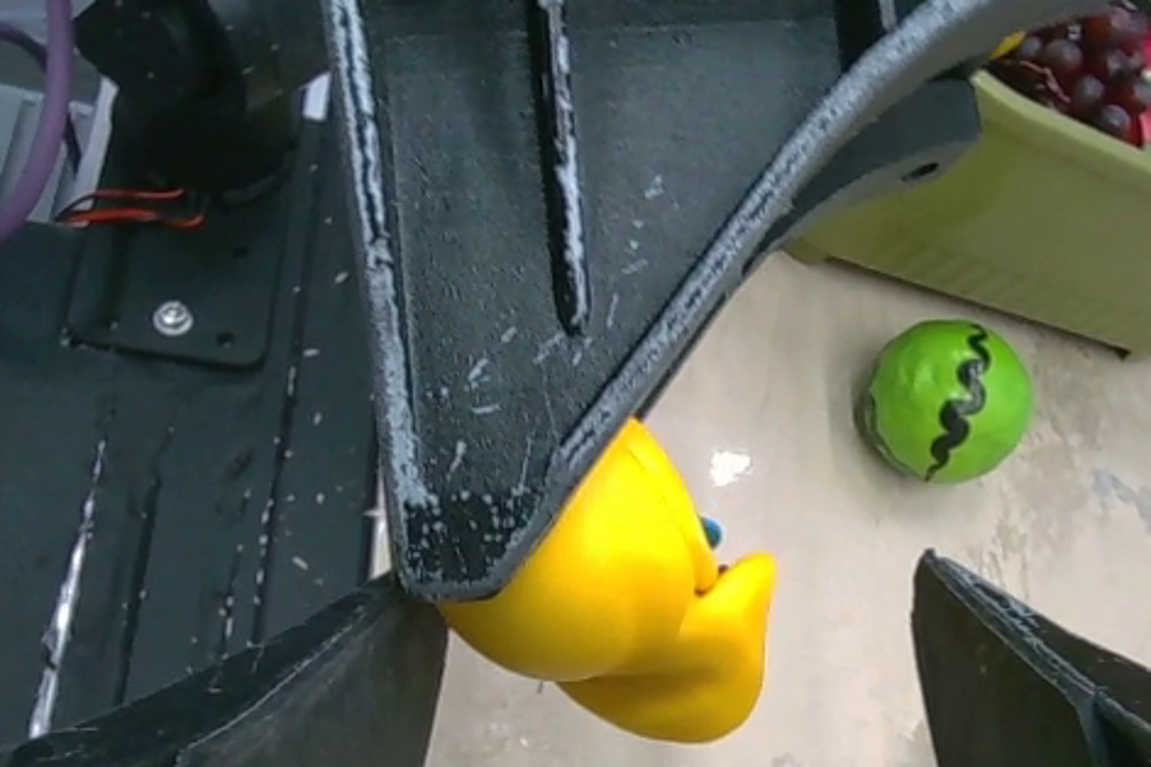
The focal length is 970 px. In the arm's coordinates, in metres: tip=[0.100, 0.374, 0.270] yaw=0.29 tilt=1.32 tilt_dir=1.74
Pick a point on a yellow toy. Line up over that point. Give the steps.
Yellow toy: pixel (626, 616)
Spot straight below the gripper: (677, 577)
Error right in the picture: about -0.016 m
Error up in the picture: about -0.012 m
Picture right, in the arm's axes = (cos(yaw), sin(yaw)) = (cos(0.29), sin(0.29)) = (0.958, 0.286)
Picture up, in the arm's axes = (-sin(yaw), cos(yaw)) = (-0.286, 0.958)
Move = error right * picture right + error up * picture up = -0.016 * (0.958, 0.286) + (-0.012) * (-0.286, 0.958) = (-0.012, -0.016) m
Target = tip + move = (0.100, 0.374) + (-0.012, -0.016) = (0.088, 0.358) m
Length of the move = sqrt((-0.012)^2 + (-0.016)^2) = 0.02000 m
Lined up to begin with (within 0.02 m)? 0.02000 >= 0.02, so no
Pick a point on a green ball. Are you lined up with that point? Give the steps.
Green ball: pixel (946, 404)
Spot straight below the gripper: (677, 577)
Error right in the picture: about 0.221 m
Error up in the picture: about 0.165 m
Picture right, in the arm's axes = (cos(yaw), sin(yaw)) = (cos(0.29), sin(0.29)) = (0.958, 0.286)
Picture up, in the arm's axes = (-sin(yaw), cos(yaw)) = (-0.286, 0.958)
Move = error right * picture right + error up * picture up = 0.221 * (0.958, 0.286) + 0.165 * (-0.286, 0.958) = (0.165, 0.221) m
Target = tip + move = (0.100, 0.374) + (0.165, 0.221) = (0.265, 0.595) m
Length of the move = sqrt(0.165^2 + 0.221^2) = 0.276 m
Lined up (within 0.02 m)? 0.276 >= 0.02, so no
